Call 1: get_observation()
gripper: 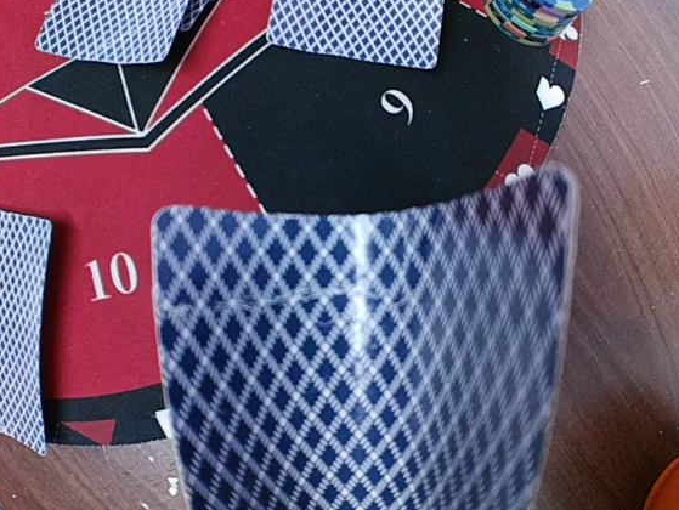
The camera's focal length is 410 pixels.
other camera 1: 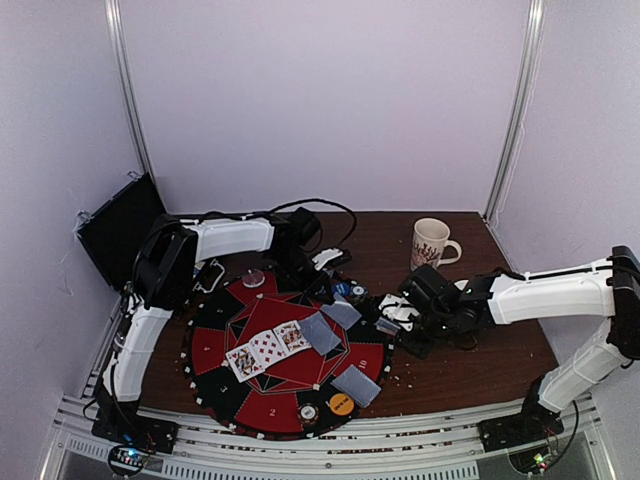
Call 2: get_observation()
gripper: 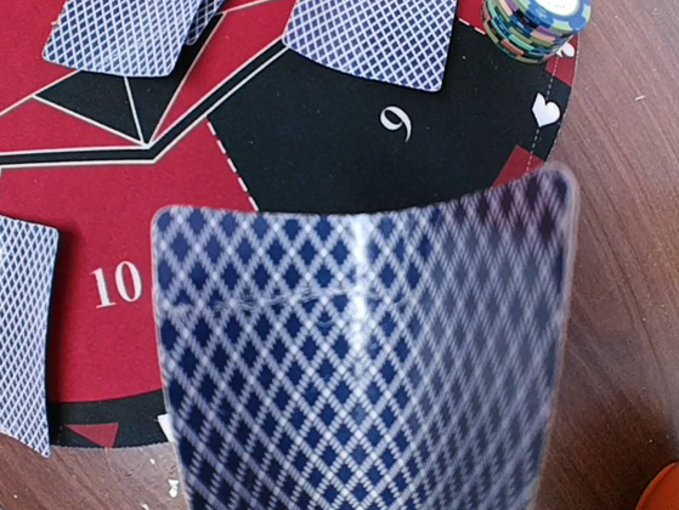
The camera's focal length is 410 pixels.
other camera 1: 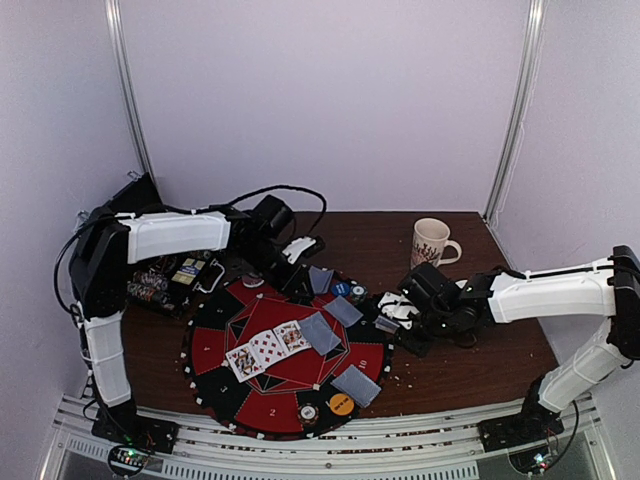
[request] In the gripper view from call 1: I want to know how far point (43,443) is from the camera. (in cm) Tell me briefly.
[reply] The distance from the camera to point (43,443) is 11.0cm.
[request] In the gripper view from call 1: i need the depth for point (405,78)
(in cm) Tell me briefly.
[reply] The camera depth at point (405,78) is 13.6cm.
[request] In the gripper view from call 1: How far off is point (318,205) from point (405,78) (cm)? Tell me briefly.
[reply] Point (318,205) lies at a distance from point (405,78) of about 5.6cm.
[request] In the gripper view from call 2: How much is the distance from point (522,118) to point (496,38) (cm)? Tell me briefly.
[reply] The straight-line distance between point (522,118) and point (496,38) is 3.5cm.
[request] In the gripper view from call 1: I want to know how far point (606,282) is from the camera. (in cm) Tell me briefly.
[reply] Point (606,282) lies at roughly 15.1cm from the camera.
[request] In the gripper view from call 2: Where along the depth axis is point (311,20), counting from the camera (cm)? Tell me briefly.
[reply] Looking through the camera, point (311,20) is about 12.9cm away.
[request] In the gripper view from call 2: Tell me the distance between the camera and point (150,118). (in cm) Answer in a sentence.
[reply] Seen from the camera, point (150,118) lies at a depth of 12.9cm.
